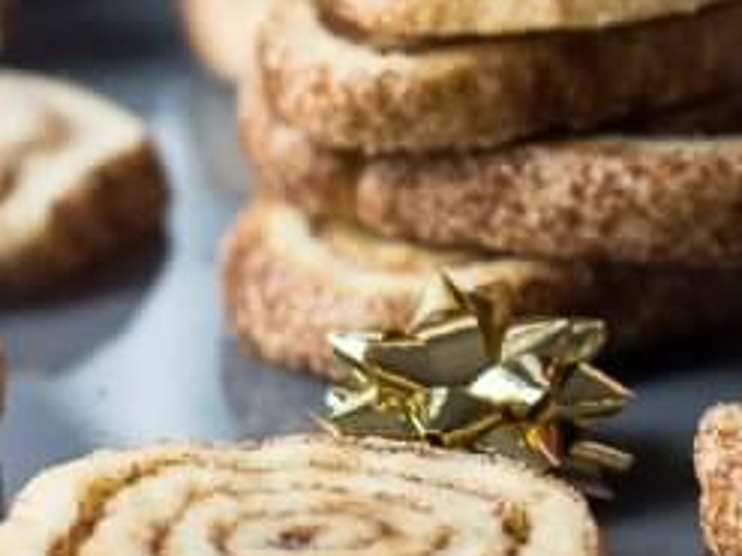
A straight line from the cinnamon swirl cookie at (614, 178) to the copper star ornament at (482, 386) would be 30 millimeters long.
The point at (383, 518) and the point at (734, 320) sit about 80 millimeters from each other.
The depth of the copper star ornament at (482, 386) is 625 millimeters.
